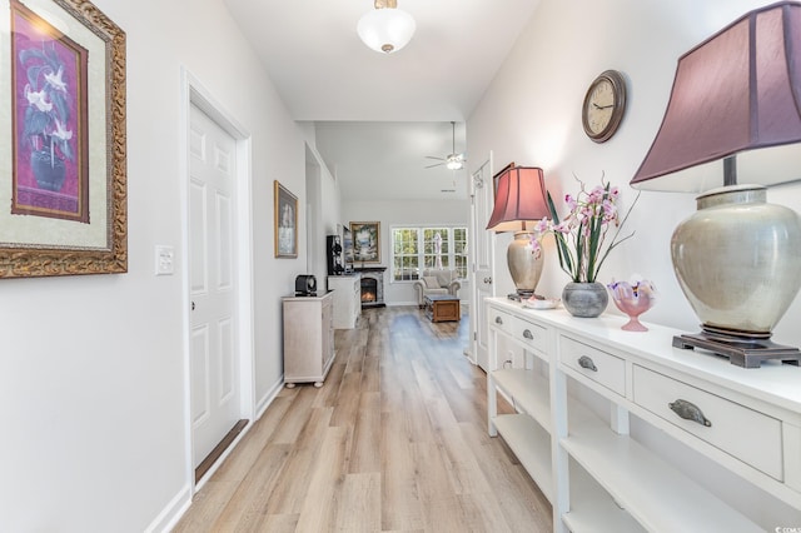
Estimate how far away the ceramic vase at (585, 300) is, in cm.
137.1
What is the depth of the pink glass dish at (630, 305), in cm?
113.9
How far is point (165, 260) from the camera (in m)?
1.488
